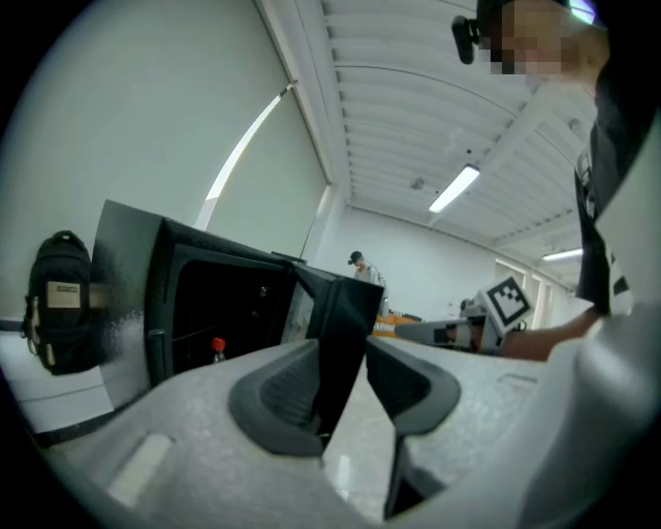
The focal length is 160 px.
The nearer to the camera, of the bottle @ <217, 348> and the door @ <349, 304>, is the door.
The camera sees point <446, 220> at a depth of 3.33 m.
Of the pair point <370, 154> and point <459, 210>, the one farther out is point <459, 210>.
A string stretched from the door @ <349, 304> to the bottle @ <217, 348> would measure 0.37 m.
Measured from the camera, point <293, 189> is 1.84 m away.
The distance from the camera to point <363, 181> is 3.09 m.
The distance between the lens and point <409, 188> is 2.78 m.
